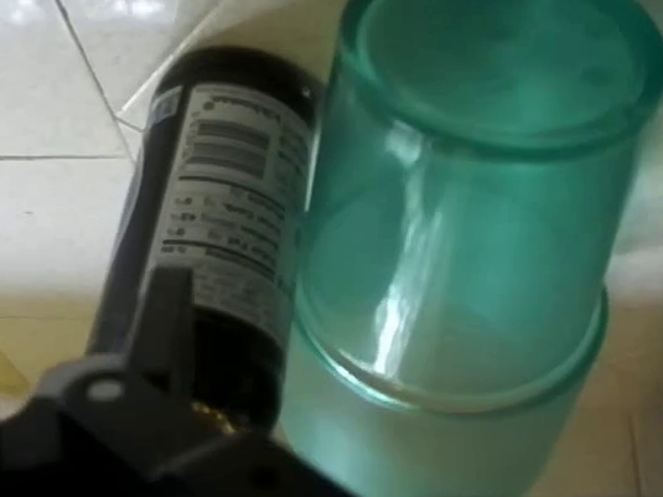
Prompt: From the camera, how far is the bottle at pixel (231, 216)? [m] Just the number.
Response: 0.200

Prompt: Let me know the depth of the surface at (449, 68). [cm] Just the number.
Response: 18.8

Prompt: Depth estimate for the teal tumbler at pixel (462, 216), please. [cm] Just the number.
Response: 19.1

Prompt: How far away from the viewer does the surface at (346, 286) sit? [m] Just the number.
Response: 0.214

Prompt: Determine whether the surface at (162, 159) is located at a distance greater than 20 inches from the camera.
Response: No

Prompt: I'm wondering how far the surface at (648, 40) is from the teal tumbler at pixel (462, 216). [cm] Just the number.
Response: 5.2

